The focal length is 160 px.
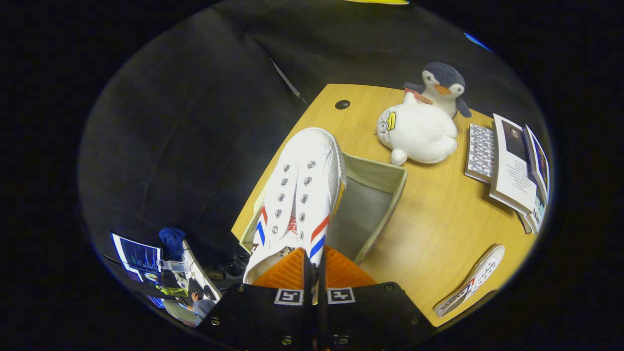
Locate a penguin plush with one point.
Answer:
(442, 87)

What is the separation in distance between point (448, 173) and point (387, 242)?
0.243 m

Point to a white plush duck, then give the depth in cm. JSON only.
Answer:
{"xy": [419, 133], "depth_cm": 27.1}

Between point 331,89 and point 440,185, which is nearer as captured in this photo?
point 440,185

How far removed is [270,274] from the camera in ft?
0.282

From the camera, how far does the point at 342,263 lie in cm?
10.0

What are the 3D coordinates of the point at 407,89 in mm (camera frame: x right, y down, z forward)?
(244, -258, 311)

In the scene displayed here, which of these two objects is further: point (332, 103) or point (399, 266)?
point (332, 103)

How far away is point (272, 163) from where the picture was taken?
552 mm

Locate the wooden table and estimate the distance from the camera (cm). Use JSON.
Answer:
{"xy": [439, 215], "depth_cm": 27.0}

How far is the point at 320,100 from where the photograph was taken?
0.639 metres

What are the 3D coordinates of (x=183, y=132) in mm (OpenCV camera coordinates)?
(-640, -257, 598)

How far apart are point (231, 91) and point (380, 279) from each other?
1040 millimetres

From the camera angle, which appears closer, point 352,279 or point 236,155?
point 352,279

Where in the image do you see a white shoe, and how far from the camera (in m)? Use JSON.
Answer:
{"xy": [300, 195], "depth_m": 0.145}

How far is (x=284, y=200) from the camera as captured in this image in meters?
0.154

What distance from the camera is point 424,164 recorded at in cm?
33.4

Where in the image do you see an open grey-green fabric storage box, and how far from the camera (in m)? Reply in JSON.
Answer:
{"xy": [377, 208], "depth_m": 0.352}

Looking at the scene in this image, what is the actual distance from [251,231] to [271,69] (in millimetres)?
930

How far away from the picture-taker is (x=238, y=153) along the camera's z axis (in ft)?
2.850

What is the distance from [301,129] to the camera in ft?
2.003

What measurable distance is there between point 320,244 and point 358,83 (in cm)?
72.6
